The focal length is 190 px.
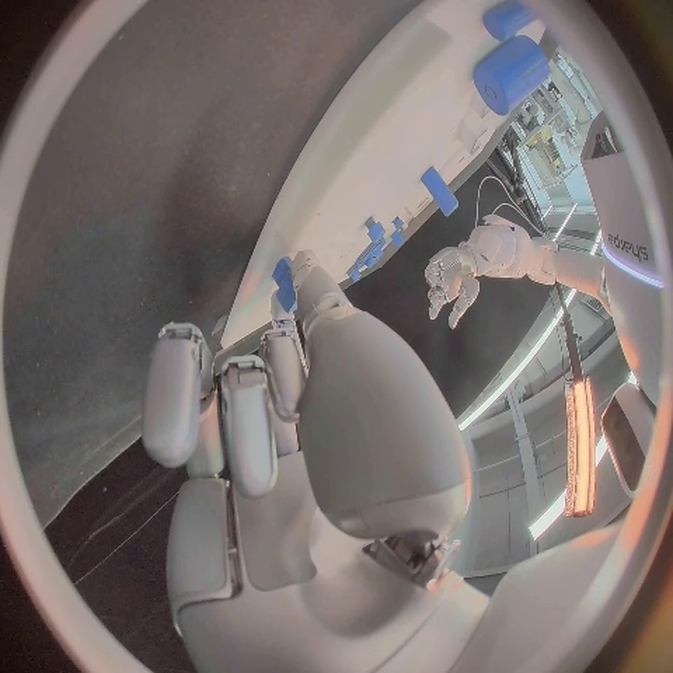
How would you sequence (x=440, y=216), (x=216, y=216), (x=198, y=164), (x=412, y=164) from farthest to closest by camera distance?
(x=440, y=216), (x=412, y=164), (x=216, y=216), (x=198, y=164)

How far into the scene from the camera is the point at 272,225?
0.278 ft

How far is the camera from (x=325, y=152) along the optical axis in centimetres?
6.2

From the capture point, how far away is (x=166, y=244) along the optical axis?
1.93 inches

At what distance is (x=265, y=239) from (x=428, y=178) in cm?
14.3

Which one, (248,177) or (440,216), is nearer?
(248,177)

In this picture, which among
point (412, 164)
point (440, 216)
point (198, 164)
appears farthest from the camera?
point (440, 216)

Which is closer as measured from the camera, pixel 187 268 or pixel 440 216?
pixel 187 268

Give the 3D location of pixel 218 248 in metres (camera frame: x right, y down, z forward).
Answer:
(-0.051, -0.032, 0.074)

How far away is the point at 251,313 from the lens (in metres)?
0.158

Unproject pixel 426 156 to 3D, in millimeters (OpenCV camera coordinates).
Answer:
(71, -106, 104)

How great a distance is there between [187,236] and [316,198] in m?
0.054

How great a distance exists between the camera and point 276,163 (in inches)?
2.40

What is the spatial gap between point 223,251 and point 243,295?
44 mm

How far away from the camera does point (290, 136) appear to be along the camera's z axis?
54 millimetres

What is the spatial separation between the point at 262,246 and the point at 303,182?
0.036 m

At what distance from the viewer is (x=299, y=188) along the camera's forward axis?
7.3cm

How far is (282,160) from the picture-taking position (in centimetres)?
6.1

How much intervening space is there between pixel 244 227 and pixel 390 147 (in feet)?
0.250

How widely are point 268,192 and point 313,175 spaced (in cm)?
2.0

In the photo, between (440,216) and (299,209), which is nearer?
(299,209)

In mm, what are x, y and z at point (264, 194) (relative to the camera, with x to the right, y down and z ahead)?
(-28, -49, 70)

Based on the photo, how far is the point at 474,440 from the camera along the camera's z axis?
2131mm
